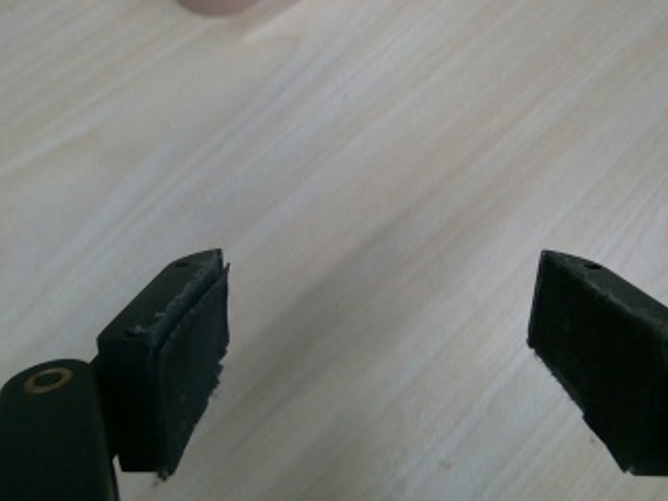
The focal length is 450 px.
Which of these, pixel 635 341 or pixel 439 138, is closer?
pixel 635 341

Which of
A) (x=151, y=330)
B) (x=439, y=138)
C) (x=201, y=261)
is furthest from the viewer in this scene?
(x=439, y=138)

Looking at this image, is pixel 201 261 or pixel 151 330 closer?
pixel 151 330

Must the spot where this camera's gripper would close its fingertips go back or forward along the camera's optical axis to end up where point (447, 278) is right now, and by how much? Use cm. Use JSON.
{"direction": "forward", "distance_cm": 6.1}

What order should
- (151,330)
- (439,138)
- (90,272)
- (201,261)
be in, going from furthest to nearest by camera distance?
1. (439,138)
2. (90,272)
3. (201,261)
4. (151,330)

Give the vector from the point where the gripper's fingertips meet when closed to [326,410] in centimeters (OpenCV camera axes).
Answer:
(-1.4, 5.0, 4.9)

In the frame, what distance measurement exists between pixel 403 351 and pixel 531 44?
145 mm

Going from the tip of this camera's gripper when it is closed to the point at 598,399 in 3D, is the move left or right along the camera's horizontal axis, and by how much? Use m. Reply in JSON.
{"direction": "right", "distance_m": 0.035}

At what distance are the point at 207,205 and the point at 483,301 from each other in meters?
0.111

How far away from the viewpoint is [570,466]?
0.166 metres

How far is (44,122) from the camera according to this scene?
0.173 meters

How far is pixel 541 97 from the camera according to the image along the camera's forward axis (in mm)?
193

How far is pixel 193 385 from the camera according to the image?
0.259 feet

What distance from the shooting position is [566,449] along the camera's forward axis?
167 mm

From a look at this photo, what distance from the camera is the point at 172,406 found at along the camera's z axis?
71 millimetres

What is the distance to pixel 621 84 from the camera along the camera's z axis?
0.198 m

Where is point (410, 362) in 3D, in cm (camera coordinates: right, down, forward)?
(2.8, 4.1, 16.7)

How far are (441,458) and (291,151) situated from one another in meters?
0.128

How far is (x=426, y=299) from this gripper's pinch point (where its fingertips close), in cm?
6.5

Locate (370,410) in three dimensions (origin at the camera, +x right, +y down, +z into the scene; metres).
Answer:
(0.013, 0.058, 0.163)

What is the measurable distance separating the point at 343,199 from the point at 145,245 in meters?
0.076

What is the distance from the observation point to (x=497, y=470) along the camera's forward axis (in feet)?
0.535

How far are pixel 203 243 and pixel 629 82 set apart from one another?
196 mm

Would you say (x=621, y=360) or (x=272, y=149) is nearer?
(x=621, y=360)

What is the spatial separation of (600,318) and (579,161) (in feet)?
0.439

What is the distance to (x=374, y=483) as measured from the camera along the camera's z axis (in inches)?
6.25

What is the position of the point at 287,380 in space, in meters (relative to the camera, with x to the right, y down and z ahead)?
(-0.017, 0.047, 0.163)
